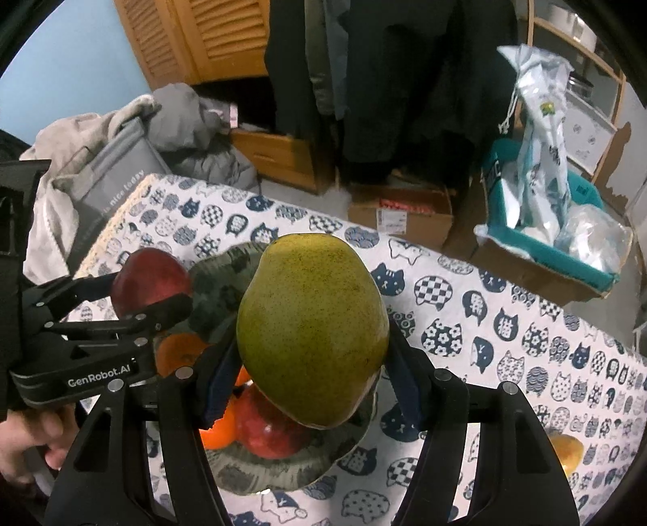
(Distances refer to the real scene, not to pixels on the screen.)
the spot at pixel 322,327 to the spot at pixel 415,60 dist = 406 mm.
farther item, the spot at pixel 322,327 vs the spot at pixel 373,95 = The spot at pixel 373,95.
true distance the spot at pixel 237,442 to the spot at pixel 459,326 = 251 mm.
